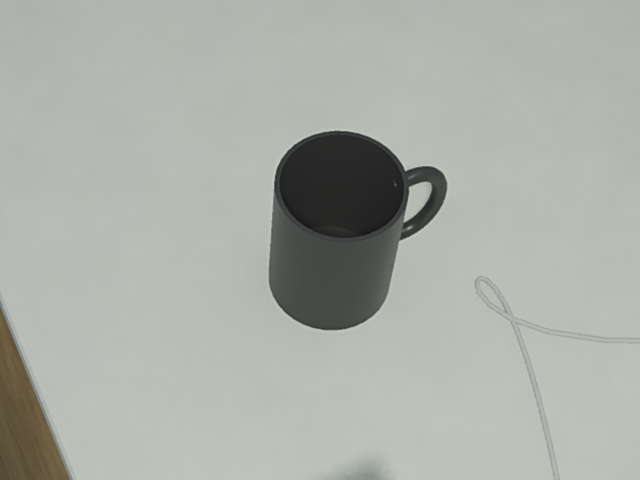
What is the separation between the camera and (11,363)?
1561 mm

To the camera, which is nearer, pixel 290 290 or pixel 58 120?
pixel 290 290

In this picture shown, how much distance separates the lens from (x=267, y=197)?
3.013 ft

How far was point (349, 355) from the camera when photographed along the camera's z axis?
0.86m

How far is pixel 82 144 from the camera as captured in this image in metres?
0.93

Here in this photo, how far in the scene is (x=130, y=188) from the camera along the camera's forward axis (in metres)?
0.92

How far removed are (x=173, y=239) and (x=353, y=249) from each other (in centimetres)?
15.8

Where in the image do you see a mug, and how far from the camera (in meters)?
[341,205], 0.883 meters

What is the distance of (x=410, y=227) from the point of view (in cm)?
87.7

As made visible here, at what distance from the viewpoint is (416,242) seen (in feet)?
2.98

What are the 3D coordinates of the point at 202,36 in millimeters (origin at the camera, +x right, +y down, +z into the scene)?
(-84, -146, 989)

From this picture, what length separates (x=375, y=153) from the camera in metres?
0.82

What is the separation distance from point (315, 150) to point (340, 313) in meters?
0.10

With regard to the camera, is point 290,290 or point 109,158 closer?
point 290,290

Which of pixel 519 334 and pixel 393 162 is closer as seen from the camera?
pixel 393 162

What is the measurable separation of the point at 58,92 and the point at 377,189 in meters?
0.25

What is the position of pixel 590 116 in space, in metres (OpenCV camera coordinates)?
(0.191, -0.087, 0.973)
